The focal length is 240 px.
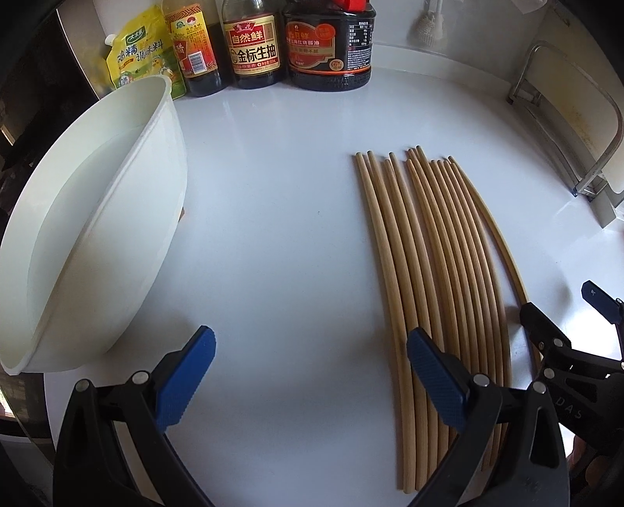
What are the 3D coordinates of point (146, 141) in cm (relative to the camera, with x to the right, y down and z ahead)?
(-8.0, -5.8, 8.4)

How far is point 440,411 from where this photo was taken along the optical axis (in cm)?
6.7

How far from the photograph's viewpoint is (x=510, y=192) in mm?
159

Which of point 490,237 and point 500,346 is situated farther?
point 490,237

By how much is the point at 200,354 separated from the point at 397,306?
10.4 cm

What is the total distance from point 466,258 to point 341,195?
95mm

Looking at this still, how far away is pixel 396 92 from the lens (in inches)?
8.63

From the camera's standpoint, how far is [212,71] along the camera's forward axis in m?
0.204

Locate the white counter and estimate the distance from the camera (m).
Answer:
[272, 233], 0.149 m

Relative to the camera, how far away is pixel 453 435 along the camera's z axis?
0.305 feet

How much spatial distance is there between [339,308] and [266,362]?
0.050 m

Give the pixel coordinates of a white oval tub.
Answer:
(90,230)

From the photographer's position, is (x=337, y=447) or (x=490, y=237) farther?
(x=490, y=237)

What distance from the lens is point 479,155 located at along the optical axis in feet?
0.578

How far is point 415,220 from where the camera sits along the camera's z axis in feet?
0.474

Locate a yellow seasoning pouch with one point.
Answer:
(136, 51)

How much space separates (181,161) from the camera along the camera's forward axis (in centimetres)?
14.0

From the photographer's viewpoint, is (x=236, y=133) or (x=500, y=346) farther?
(x=236, y=133)

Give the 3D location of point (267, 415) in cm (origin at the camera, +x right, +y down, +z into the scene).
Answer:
(-2.4, 8.3, 10.8)

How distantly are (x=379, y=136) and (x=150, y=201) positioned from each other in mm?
183
